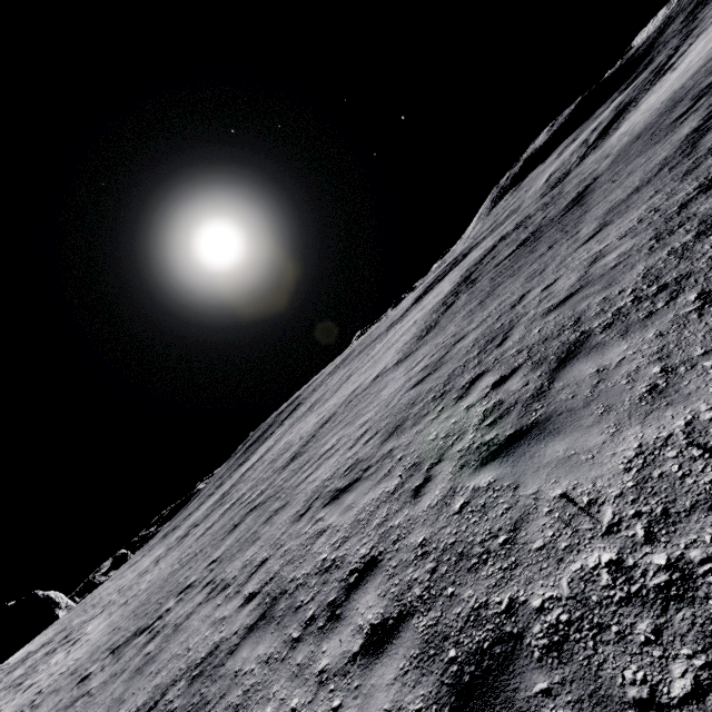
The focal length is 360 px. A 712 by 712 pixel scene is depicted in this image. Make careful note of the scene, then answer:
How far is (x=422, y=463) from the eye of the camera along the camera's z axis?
18.3 ft

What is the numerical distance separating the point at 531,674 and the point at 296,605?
3.60 m

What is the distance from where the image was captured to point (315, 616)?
425cm

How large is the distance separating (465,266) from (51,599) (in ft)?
243

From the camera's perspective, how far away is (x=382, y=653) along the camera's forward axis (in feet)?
10.00

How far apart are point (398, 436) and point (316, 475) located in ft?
12.5

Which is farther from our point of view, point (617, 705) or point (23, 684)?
point (23, 684)

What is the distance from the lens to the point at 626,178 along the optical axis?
1200cm

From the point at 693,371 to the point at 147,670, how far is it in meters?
10.4

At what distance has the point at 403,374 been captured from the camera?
13.1m

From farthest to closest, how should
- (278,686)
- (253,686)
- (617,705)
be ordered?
(253,686)
(278,686)
(617,705)

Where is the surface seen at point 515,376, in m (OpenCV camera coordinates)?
(2.55, 0.33, 5.68)

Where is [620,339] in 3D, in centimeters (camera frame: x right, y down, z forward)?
(325, -20, 438)

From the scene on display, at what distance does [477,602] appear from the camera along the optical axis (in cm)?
277

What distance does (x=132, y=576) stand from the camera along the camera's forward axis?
34719 mm

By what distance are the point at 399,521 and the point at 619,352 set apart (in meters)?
3.37

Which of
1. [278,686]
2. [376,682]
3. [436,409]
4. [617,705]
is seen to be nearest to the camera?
[617,705]

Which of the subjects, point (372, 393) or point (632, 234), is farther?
point (372, 393)

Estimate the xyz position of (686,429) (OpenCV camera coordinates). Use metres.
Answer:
(2.49, 0.56, 2.68)

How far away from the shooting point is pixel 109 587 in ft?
145

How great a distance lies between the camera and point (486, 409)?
5449 mm

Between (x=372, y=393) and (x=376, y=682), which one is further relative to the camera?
(x=372, y=393)

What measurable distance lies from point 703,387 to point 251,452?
6048 centimetres
